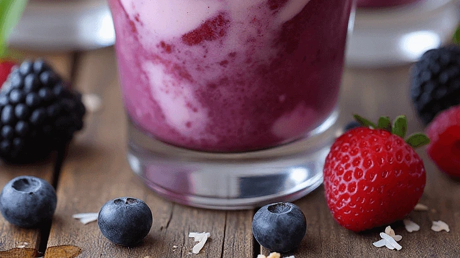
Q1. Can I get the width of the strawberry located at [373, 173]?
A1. Close to 2.5 cm.

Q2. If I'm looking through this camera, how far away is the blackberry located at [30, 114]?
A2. Estimated at 37.4 cm.

